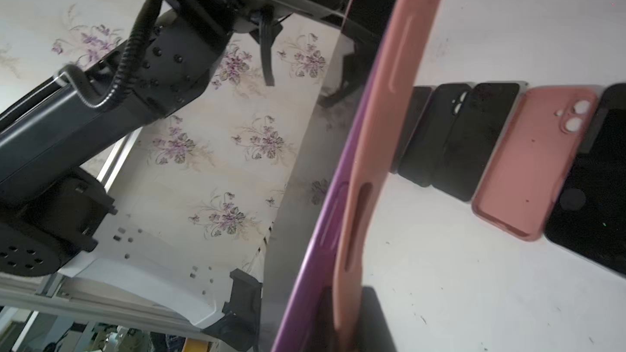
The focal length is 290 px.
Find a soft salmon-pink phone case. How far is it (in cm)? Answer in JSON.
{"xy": [513, 200], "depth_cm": 29.8}
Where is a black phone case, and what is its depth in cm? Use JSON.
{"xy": [490, 99], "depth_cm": 36.9}
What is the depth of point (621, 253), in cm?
21.6
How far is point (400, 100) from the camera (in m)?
0.072
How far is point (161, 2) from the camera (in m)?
0.210
